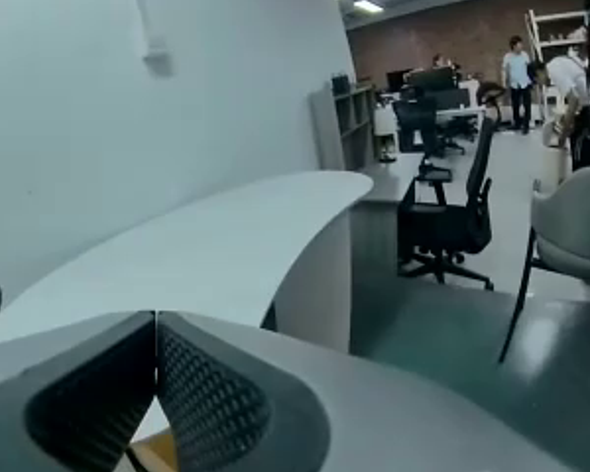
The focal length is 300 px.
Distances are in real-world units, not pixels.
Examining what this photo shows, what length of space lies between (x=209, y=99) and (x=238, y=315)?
0.886 meters

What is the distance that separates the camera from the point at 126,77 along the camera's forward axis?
734 millimetres

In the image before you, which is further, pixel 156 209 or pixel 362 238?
pixel 362 238

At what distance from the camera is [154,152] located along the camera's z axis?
2.873 ft

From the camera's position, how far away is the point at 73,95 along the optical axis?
23.62 inches

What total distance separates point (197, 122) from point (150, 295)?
0.727 m

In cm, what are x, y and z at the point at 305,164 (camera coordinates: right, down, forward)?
(7.2, -39.7, 173.2)

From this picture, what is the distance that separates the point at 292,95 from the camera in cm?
155.1

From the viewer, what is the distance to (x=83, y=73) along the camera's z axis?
0.609 meters

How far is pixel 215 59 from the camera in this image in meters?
1.046

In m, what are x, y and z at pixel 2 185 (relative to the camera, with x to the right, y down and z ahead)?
(-0.700, -0.092, 0.487)

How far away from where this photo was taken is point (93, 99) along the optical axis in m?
0.653

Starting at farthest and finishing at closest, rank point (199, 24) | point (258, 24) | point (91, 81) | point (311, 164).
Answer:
point (311, 164)
point (258, 24)
point (199, 24)
point (91, 81)

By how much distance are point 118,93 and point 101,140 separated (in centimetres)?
16.8

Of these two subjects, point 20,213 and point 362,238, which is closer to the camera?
point 20,213

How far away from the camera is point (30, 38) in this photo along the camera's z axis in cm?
44.8

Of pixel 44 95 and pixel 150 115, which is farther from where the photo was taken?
pixel 150 115

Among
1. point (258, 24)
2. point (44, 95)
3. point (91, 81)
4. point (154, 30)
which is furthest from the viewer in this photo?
point (258, 24)

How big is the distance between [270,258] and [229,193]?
0.508 m

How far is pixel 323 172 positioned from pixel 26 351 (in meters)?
1.174

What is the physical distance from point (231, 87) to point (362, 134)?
1251 mm

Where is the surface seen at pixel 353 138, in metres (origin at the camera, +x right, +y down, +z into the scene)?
(0.408, -0.621, 2.032)

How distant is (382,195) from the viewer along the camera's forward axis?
69.08 inches
